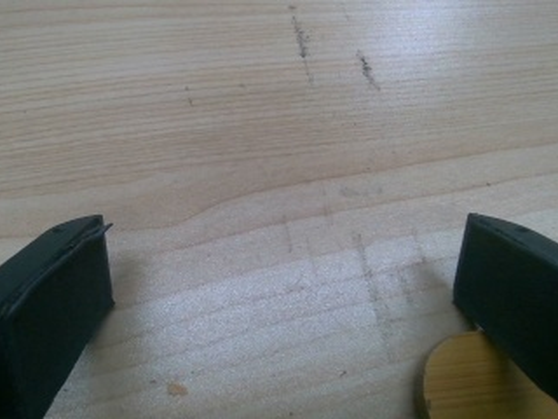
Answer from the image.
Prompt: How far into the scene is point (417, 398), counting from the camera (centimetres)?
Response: 9.0 centimetres

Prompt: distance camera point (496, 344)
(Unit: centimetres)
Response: 8.3 centimetres

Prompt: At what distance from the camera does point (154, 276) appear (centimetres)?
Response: 9.8 centimetres

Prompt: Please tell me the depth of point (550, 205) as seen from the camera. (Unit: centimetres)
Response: 11.8 centimetres

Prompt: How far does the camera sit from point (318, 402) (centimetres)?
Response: 8.8 centimetres

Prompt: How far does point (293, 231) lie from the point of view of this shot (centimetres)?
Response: 10.8 centimetres

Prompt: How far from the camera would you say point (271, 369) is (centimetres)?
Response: 9.0 centimetres

